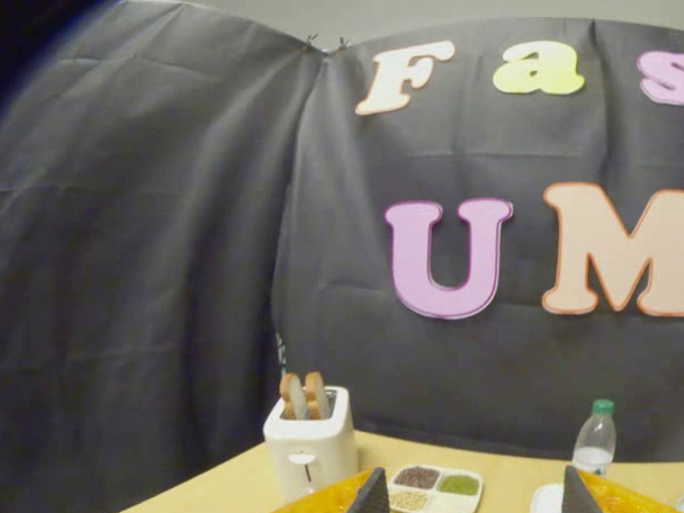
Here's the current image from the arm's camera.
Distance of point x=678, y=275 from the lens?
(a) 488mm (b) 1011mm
a
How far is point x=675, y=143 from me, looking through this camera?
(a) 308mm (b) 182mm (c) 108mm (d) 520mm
d
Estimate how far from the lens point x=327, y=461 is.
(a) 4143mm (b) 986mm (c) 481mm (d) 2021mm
c
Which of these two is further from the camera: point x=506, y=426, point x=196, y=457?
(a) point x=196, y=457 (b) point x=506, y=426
a
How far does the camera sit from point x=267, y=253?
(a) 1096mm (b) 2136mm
a
